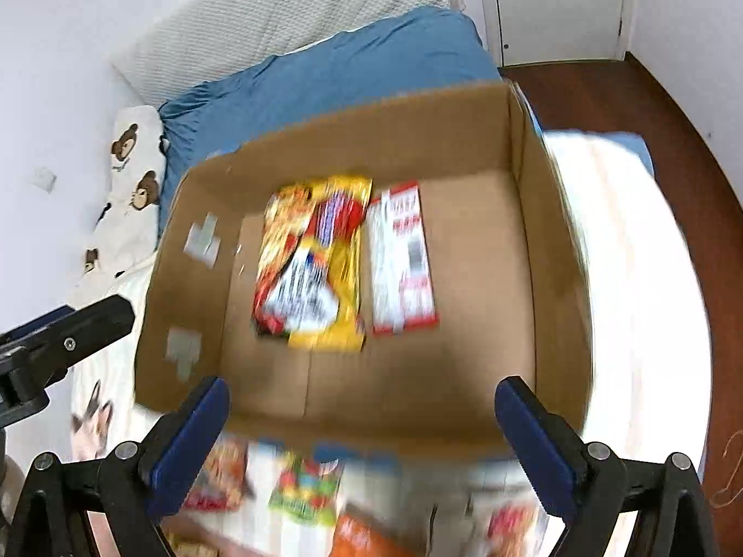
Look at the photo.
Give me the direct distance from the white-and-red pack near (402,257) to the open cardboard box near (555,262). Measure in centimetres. 13.8cm
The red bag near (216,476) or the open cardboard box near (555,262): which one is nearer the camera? The open cardboard box
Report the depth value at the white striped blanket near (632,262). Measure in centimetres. 21.5cm
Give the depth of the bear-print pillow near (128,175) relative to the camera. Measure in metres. 1.027m
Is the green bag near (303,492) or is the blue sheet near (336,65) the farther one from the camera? The blue sheet
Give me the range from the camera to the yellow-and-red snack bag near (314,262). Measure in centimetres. 29.1cm
